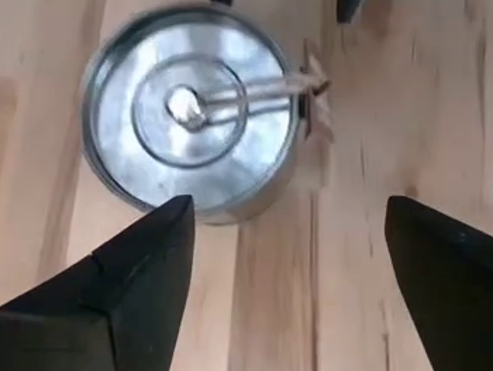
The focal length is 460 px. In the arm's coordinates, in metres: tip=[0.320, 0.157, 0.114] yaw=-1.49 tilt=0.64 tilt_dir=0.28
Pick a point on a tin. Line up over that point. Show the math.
Tin: at (192, 113)
Where the gripper would land: (311, 235)
Offset right in the picture ≈ -0.035 m
Offset up in the picture ≈ 0.035 m
Picture right, in the arm's axes = (cos(yaw), sin(yaw)) = (cos(-1.49), sin(-1.49)) = (0.081, -0.997)
Picture up, in the arm's axes = (-sin(yaw), cos(yaw)) = (0.997, 0.081)
Move = offset right * picture right + offset up * picture up = -0.035 * (0.081, -0.997) + 0.035 * (0.997, 0.081) = (0.032, 0.038) m
Goal = tip + move = (0.320, 0.157) + (0.032, 0.038) = (0.352, 0.195) m
Length of the move = sqrt(0.032^2 + 0.038^2) = 0.050 m
Lined up before the move (within 0.02 m)? 0.050 >= 0.02, so no
